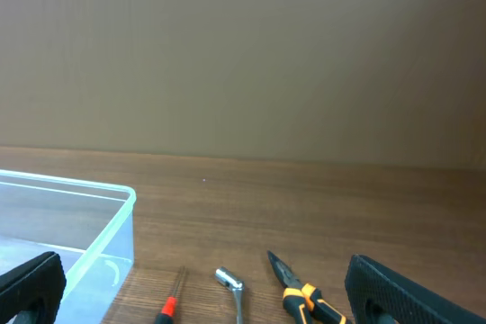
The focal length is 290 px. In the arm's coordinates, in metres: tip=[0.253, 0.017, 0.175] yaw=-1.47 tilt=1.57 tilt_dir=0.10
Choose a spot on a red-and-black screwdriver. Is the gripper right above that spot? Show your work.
Red-and-black screwdriver: at (168, 305)
Spot straight below the gripper: below the picture
Error right in the picture ≈ -0.034 m
Error up in the picture ≈ 0.127 m
Picture right, in the arm's axes = (cos(yaw), sin(yaw)) = (cos(-1.47), sin(-1.47)) = (0.101, -0.995)
Picture up, in the arm's axes = (-sin(yaw), cos(yaw)) = (0.995, 0.101)
Move = error right × picture right + error up × picture up = -0.034 × (0.101, -0.995) + 0.127 × (0.995, 0.101) = (0.123, 0.047) m
New position = tip + move = (0.253, 0.017) + (0.123, 0.047) = (0.376, 0.064) m
Distance to move = √(0.123² + 0.047²) = 0.132 m
Lined up (within 0.02 m)? 0.132 ≥ 0.02, so no
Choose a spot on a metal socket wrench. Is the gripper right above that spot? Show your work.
Metal socket wrench: at (230, 287)
Spot straight below the gripper: below the picture
Error right in the picture ≈ 0.029 m
Error up in the picture ≈ 0.157 m
Picture right, in the arm's axes = (cos(yaw), sin(yaw)) = (cos(-1.47), sin(-1.47)) = (0.101, -0.995)
Picture up, in the arm's axes = (-sin(yaw), cos(yaw)) = (0.995, 0.101)
Move = error right × picture right + error up × picture up = 0.029 × (0.101, -0.995) + 0.157 × (0.995, 0.101) = (0.159, -0.013) m
New position = tip + move = (0.253, 0.017) + (0.159, -0.013) = (0.412, 0.004) m
Distance to move = √(0.159² + (-0.013)²) = 0.160 m
Lined up (within 0.02 m)? 0.160 ≥ 0.02, so no
